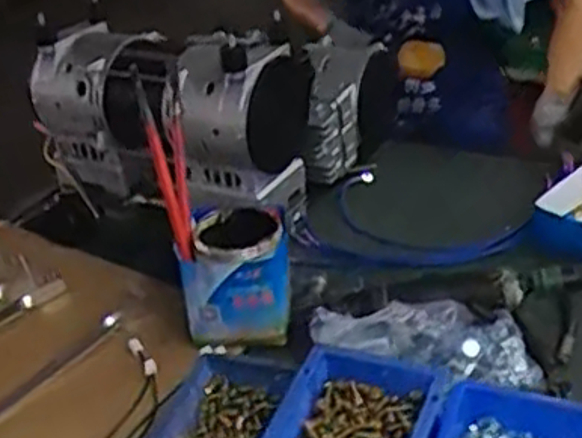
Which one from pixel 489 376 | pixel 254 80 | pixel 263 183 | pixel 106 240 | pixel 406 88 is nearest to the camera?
pixel 489 376

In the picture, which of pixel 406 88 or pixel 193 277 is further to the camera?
pixel 406 88

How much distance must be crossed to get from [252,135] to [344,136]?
0.649 ft

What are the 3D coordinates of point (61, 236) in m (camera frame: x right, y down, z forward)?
(-0.285, 0.021, 1.095)

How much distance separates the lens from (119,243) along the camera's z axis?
44.06 inches

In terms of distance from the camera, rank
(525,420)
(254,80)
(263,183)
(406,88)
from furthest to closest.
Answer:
(406,88)
(263,183)
(254,80)
(525,420)

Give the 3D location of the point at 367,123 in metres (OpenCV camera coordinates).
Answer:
(0.099, -0.125, 1.136)

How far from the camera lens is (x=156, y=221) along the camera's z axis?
110.3 cm

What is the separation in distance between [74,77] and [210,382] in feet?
1.413

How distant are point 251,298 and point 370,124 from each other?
1.350 feet

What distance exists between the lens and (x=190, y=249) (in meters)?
0.823

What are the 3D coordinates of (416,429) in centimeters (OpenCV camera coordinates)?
(9.2, 15.3, 64.1)

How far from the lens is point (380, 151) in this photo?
1170mm

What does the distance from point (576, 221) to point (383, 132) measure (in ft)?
0.953

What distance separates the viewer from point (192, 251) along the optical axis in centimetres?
82.4

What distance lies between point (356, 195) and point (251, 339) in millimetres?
311

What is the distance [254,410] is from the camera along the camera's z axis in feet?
2.446

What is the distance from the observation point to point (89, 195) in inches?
41.85

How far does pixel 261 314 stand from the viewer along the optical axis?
2.688 ft

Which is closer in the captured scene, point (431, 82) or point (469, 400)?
point (469, 400)

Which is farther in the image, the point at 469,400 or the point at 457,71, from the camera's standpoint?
the point at 457,71

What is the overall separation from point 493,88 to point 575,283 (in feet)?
2.811

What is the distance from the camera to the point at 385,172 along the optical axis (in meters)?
1.135
